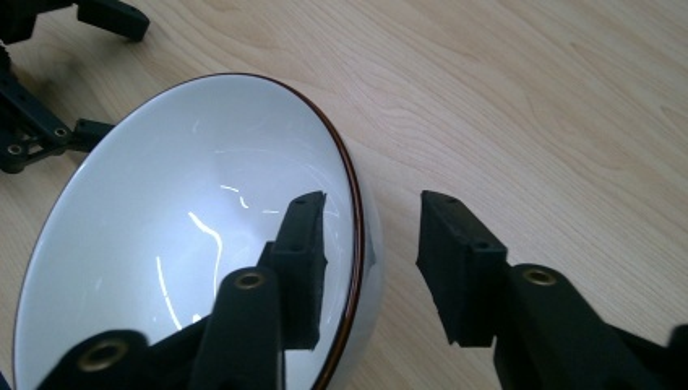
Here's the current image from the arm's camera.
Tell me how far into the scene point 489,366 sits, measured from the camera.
Depth: 19.9 cm.
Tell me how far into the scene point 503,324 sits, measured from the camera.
Depth: 7.3 cm.
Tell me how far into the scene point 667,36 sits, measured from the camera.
Depth: 26.3 cm.
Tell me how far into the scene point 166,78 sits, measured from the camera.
Depth: 25.6 cm.
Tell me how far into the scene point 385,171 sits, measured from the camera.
Depth: 23.4 cm.
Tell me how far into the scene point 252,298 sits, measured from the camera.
Depth: 6.6 cm.
